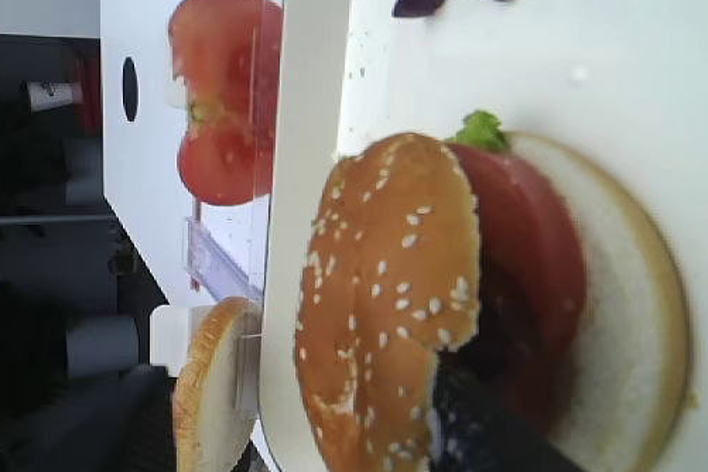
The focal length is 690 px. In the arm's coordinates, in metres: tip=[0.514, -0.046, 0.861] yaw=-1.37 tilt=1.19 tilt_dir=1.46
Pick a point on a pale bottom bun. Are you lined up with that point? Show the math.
Pale bottom bun: at (639, 335)
Spot straight below the gripper: (358, 411)
Error right in the image ≈ 0.003 m
Error up in the image ≈ 0.010 m
Image right, in the arm's axes = (cos(yaw), sin(yaw)) = (cos(-1.37), sin(-1.37)) = (0.199, -0.980)
Image up, in the arm's axes = (-sin(yaw), cos(yaw)) = (0.980, 0.199)
Move = error right × image right + error up × image up = 0.003 × (0.199, -0.980) + 0.010 × (0.980, 0.199) = (0.010, -0.001) m
Target = tip + move = (0.514, -0.046) + (0.010, -0.001) = (0.524, -0.047) m
Distance to move = √(0.010² + (-0.001)²) = 0.010 m
Lined up (within 0.02 m)? 0.010 < 0.02, so yes
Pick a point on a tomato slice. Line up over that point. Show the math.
Tomato slice: at (541, 264)
Spot straight below the gripper: (358, 411)
Error right in the image ≈ -0.013 m (as if seen from straight overhead; perspective puts the point's pixel right of the landing spot)
Error up in the image ≈ 0.022 m
Image right, in the arm's axes = (cos(yaw), sin(yaw)) = (cos(-1.37), sin(-1.37)) = (0.199, -0.980)
Image up, in the arm's axes = (-sin(yaw), cos(yaw)) = (0.980, 0.199)
Move = error right × image right + error up × image up = -0.013 × (0.199, -0.980) + 0.022 × (0.980, 0.199) = (0.019, 0.017) m
Target = tip + move = (0.514, -0.046) + (0.019, 0.017) = (0.533, -0.029) m
Distance to move = √(0.019² + 0.017²) = 0.025 m
Lined up before the move (within 0.02 m)? 0.025 ≥ 0.02, so no
